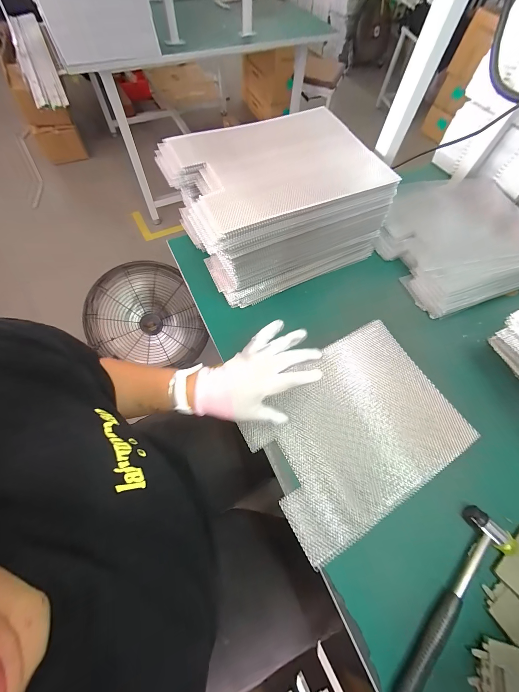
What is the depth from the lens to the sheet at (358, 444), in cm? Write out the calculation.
Edges: (285, 516), (438, 388)
Actual size across the line of sight: about 32.1 cm
Size in the image = sqrt((438 - 285)^2 + (516 - 388)^2) = 199 px
Focal length: about 270 px
Distance = focal length * actual size / size in the image = 270 * 32.1 / 199 = 43.6 cm
